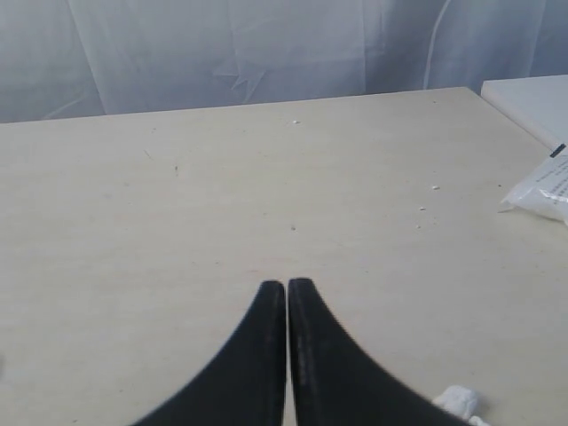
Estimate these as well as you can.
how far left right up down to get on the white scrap right by 10.2 cm, down by 13.1 cm
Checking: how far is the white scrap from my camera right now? 25.9 cm
